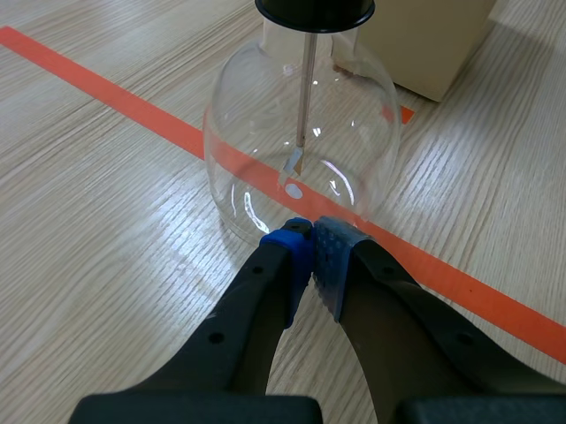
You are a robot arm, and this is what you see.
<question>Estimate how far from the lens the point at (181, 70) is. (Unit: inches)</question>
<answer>~11 inches</answer>
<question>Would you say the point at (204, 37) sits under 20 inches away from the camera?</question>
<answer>yes</answer>
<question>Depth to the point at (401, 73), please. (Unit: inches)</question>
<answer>~11 inches</answer>
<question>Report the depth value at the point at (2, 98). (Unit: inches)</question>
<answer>~10 inches</answer>
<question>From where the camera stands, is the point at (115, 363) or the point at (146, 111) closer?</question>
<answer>the point at (115, 363)</answer>
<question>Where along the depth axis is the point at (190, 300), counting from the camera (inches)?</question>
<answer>~7 inches</answer>
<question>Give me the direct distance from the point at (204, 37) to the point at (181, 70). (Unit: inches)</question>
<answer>~2 inches</answer>
